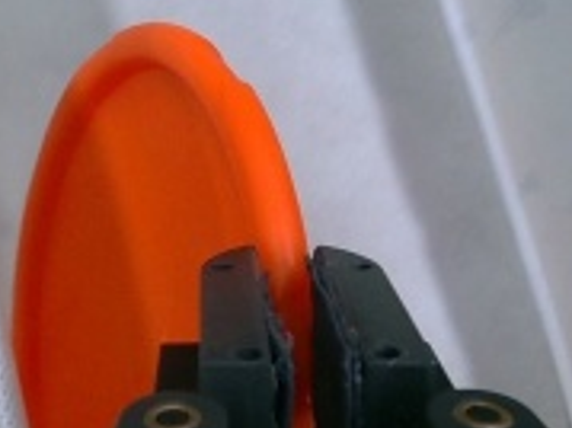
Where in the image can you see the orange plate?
(145, 241)

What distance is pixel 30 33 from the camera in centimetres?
30.2

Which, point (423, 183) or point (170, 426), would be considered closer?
point (170, 426)

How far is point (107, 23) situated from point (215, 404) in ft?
0.908

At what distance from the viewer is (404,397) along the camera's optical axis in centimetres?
7.9

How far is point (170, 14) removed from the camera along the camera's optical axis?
32.9 centimetres

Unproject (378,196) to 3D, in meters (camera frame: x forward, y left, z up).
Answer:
(0.349, -0.045, 0.008)

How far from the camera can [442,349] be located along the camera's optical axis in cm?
34.1

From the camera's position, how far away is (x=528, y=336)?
36.0 centimetres

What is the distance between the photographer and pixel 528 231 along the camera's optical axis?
1.216ft

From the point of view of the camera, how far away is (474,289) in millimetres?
355

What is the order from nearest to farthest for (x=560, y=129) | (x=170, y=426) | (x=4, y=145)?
1. (x=170, y=426)
2. (x=4, y=145)
3. (x=560, y=129)

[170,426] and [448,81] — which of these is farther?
[448,81]

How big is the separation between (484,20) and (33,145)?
0.237 meters

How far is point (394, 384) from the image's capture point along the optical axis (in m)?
0.079

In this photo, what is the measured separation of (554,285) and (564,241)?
0.97 inches

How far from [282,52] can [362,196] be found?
0.081m

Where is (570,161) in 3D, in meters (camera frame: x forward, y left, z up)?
(0.344, -0.135, 0.024)
